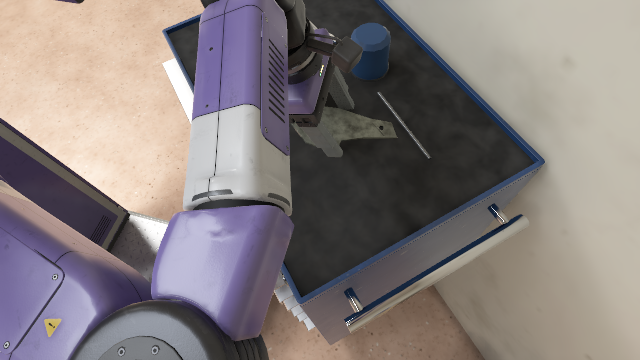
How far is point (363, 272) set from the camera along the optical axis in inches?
22.82

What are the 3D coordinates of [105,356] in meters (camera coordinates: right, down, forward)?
(-0.118, 0.097, 0.205)

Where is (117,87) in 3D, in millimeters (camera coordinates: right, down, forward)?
(-1139, -520, 2099)

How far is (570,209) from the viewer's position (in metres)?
0.617

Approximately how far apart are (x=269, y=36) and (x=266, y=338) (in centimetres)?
134.6

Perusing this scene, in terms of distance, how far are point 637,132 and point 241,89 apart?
1.582 ft

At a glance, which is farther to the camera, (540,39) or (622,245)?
(622,245)

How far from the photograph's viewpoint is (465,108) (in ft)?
2.247

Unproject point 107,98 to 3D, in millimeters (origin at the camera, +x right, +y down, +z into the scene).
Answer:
(-1177, -451, 2066)

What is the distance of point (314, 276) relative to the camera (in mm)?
564

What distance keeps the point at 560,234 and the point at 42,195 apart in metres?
1.318

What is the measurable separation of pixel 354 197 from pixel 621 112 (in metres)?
0.371

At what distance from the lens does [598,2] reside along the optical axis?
0.426m

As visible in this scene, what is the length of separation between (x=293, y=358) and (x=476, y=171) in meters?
1.083

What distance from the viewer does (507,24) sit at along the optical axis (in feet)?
1.822

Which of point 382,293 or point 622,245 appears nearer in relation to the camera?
point 622,245

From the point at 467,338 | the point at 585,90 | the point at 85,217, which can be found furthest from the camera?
the point at 467,338

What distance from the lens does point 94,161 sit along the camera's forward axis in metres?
1.875

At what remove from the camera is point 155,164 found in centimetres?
183.8

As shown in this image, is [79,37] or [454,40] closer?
[454,40]

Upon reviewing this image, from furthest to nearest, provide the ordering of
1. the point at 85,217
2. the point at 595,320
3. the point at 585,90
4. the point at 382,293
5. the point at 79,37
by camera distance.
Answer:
the point at 79,37 → the point at 85,217 → the point at 382,293 → the point at 595,320 → the point at 585,90

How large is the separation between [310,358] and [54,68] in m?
2.190

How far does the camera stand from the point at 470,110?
2.237 ft
